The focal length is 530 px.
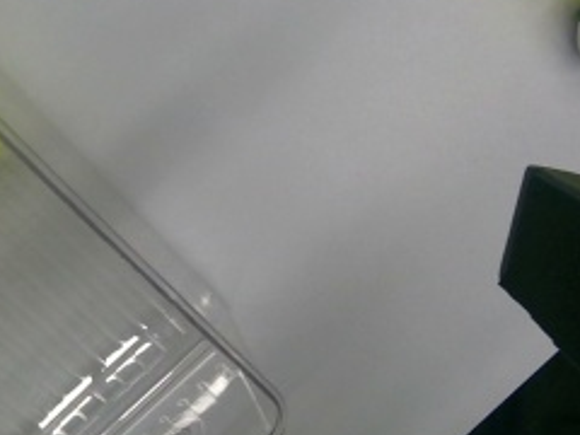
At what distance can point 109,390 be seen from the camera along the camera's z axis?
201 mm

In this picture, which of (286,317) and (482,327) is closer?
(286,317)

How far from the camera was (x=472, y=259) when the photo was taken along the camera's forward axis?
237 mm

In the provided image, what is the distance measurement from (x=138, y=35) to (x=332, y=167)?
0.089m

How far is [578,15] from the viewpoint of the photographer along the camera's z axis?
0.220m

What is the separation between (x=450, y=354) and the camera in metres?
0.243

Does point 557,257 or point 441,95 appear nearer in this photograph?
point 557,257

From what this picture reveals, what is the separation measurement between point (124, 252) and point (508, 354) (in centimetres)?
17.8

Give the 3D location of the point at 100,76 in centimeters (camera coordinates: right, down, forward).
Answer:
(-6.8, -5.1, 18.0)

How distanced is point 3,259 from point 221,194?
8.4 cm

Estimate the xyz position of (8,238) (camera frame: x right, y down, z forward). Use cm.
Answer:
(-10.3, 0.8, 18.1)

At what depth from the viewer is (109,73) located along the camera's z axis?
0.181 metres

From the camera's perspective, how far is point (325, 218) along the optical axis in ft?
0.704

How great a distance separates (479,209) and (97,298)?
162 mm

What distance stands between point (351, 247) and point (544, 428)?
0.182 m

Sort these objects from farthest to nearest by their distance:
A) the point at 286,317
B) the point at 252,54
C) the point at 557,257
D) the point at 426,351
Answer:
the point at 426,351 → the point at 286,317 → the point at 252,54 → the point at 557,257

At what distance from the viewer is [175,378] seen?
0.684 feet

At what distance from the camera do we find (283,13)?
0.195m

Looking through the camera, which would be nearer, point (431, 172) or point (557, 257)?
point (557, 257)

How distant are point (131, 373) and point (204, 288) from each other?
4.5 cm

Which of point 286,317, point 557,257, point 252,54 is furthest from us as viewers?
point 286,317

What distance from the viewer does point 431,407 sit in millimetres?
245

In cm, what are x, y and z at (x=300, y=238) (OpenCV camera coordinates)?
(0.4, 0.8, 21.3)
